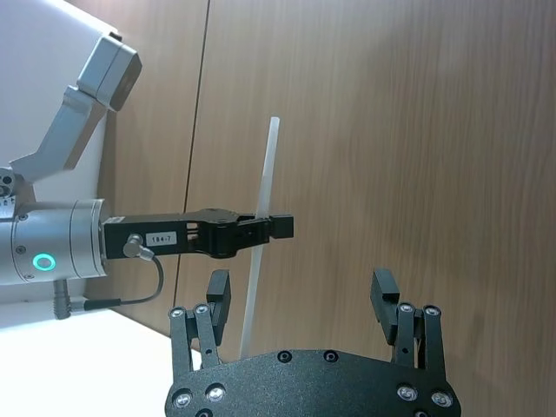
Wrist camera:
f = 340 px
<question>Can you tell if the point at x=134, y=127 is more than 43 centimeters away from the camera? (yes/no)</question>
<answer>Yes.</answer>
<question>farther from camera: the point at x=479, y=169 than the point at x=108, y=298? (yes/no)</question>
<answer>No.</answer>
<question>Where along the depth axis is the point at x=140, y=108, counting from the camera? I need it in cm.</question>
<answer>74.5 centimeters.</answer>
<question>The point at x=446, y=204 or the point at x=182, y=54: which one is nearer the camera?</question>
<answer>The point at x=446, y=204.</answer>
<question>Camera-to-point at x=500, y=398 range? I need it in cm.</question>
<answer>33.1 centimeters.</answer>
